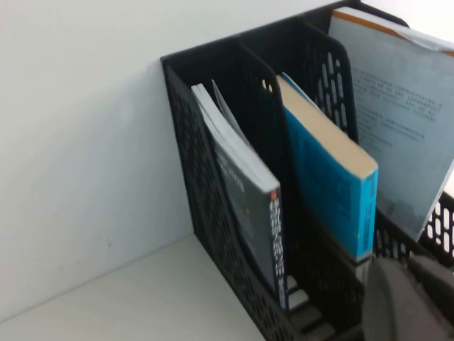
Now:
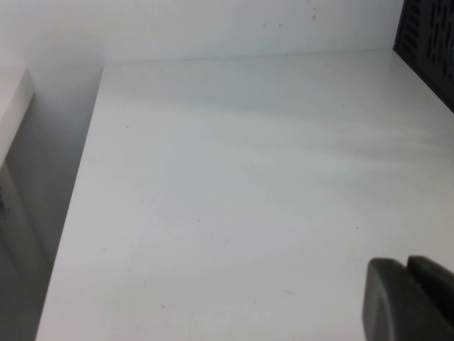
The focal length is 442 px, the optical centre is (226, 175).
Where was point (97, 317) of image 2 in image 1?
out of view
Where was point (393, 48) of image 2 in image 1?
[194, 232]
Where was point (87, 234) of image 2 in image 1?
out of view
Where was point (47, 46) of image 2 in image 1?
out of view
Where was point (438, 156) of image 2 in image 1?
out of view
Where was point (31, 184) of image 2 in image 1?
out of view
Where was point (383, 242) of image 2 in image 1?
out of view
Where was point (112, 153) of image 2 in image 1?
out of view
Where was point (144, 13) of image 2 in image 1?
out of view
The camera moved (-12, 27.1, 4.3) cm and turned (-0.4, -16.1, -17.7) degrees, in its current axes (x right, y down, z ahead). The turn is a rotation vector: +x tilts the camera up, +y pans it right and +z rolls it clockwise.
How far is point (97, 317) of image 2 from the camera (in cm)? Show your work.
Same point in image 1: out of view, so can't triangulate
Depth by eye ≈ 29.3 cm
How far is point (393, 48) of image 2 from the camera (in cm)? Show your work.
Same point in image 1: (194, 232)
Lens distortion: small
Corrected for the turn = (194, 232) rotated by (0.4, 16.1, 17.7) degrees = (302, 236)
Parallax in y = 236 - 48 = 188 px
Pixels from centre = 236 - 175 = 61 px
Depth = (focal length · move down - pixels from centre · move ahead) / parallax = (442 · 27.1 - 61 · 4.3) / 188 = (11978.2 - 262.3) / 188 = 11715.9 / 188 = 62.3 cm
